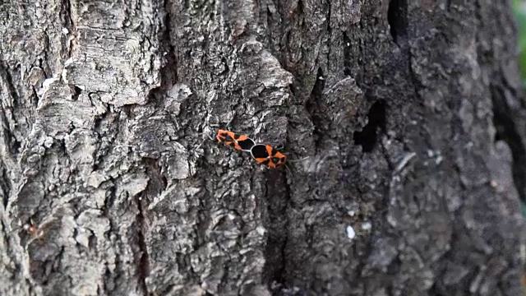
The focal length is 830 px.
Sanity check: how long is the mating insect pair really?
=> 0.8 in.
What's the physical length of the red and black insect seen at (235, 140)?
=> 0.4 in.
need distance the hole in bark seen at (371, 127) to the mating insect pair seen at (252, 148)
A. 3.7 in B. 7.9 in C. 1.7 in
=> C
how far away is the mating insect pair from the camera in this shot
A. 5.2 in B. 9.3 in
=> B
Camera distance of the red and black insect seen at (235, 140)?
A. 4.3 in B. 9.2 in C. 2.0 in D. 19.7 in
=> B
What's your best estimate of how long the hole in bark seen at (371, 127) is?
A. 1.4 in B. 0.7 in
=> B
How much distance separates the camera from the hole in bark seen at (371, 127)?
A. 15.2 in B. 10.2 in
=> B
